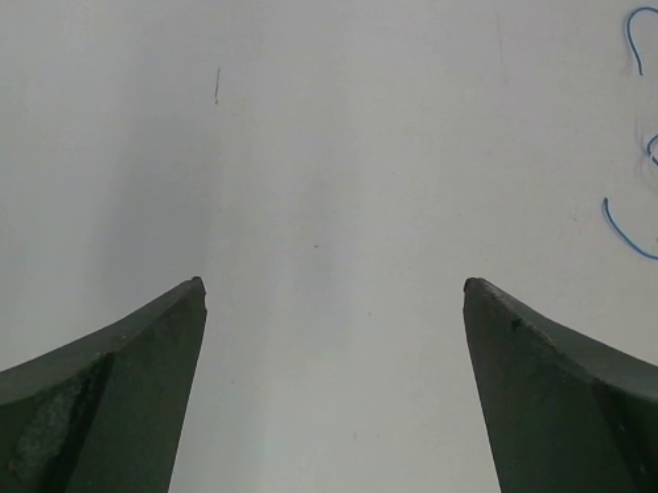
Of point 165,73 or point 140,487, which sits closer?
point 140,487

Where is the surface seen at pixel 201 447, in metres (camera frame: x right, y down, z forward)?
(-0.077, 0.122, 0.317)

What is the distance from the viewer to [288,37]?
34.5 centimetres

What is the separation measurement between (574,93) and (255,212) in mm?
252

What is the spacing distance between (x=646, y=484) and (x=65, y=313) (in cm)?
31.6

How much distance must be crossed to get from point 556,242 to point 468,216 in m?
0.069

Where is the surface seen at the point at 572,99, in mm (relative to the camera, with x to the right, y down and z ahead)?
(182, -109, 376)

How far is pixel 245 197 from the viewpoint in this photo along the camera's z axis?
33.2cm

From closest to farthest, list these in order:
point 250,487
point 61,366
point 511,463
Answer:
1. point 61,366
2. point 511,463
3. point 250,487

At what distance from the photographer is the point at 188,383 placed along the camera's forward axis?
0.444ft

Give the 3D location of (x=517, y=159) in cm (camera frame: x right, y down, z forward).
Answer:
(13.5, -6.3, 36.5)

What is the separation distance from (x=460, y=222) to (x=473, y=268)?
33 mm

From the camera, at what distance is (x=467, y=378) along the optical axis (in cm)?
34.7

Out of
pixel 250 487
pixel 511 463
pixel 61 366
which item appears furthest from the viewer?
pixel 250 487

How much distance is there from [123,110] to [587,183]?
32.5cm

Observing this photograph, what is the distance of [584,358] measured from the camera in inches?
3.45

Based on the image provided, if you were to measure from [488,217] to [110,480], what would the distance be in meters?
0.312

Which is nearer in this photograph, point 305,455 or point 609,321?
point 305,455

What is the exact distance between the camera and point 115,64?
1.068 feet

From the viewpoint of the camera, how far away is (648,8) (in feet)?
1.286

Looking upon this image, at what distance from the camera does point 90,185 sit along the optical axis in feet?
1.043

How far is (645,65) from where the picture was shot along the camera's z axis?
388mm
